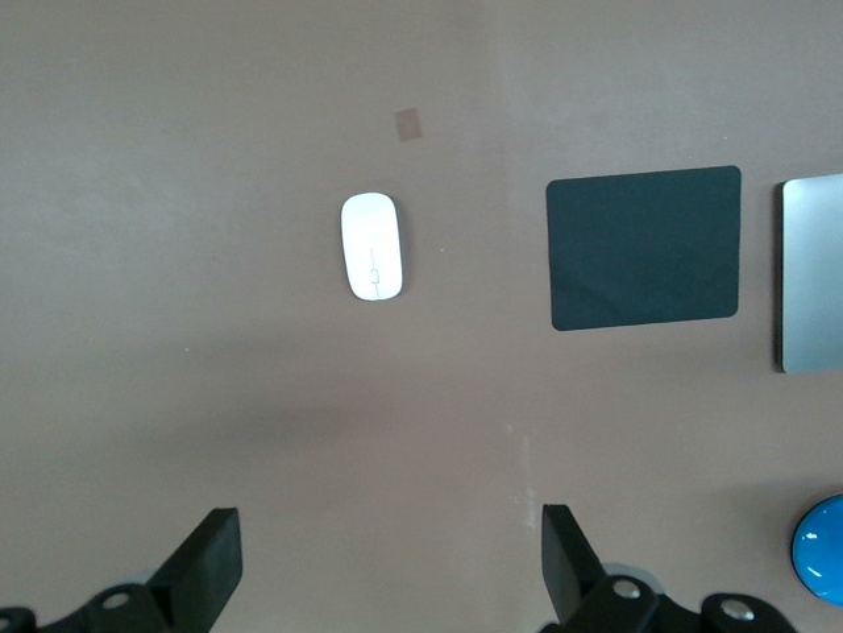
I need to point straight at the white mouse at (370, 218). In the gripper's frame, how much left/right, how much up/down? 48 mm left; 138 mm up
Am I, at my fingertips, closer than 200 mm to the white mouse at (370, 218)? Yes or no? no
